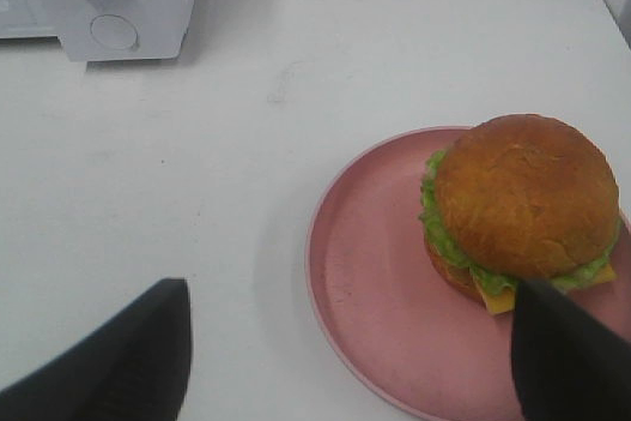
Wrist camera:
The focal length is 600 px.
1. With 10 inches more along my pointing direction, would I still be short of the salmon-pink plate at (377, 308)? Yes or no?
No.
